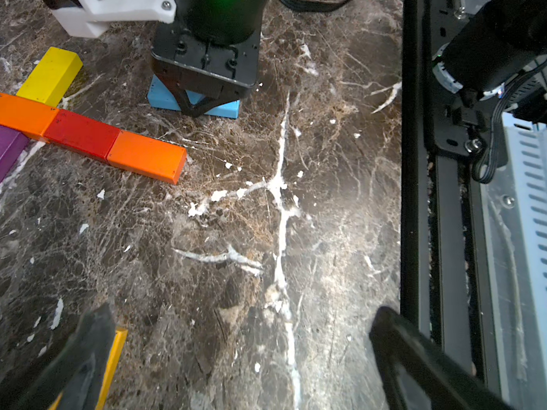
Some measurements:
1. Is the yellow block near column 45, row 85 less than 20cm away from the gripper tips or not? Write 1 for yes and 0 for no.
0
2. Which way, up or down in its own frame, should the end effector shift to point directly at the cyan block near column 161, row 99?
up
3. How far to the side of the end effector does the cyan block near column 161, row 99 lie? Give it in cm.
7.1cm left
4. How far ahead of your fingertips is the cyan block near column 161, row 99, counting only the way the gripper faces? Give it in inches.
7.4in
